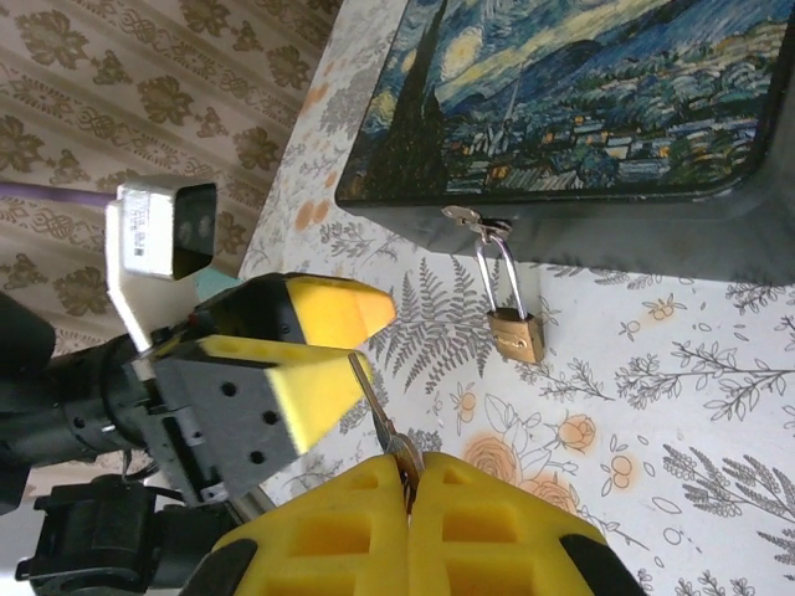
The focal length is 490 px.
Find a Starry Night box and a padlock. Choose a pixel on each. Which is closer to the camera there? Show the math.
Starry Night box: pixel (622, 129), depth: about 16.6 cm
Padlock: pixel (514, 328), depth: about 25.3 cm
Depths: 16.6 < 25.3
Closer: Starry Night box
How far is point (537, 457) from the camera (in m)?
0.246
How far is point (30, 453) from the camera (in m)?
0.234
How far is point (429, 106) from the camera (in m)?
0.269
